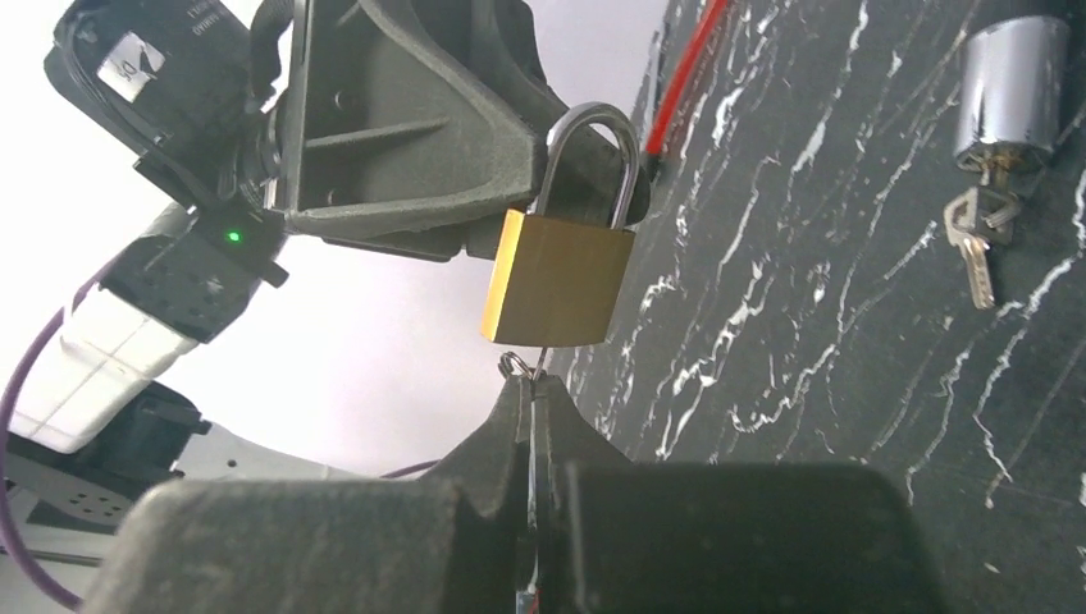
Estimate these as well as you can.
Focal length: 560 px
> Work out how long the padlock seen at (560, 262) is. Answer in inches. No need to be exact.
2 inches
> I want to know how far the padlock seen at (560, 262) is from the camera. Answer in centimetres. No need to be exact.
12 centimetres
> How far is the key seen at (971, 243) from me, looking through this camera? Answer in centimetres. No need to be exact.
18 centimetres
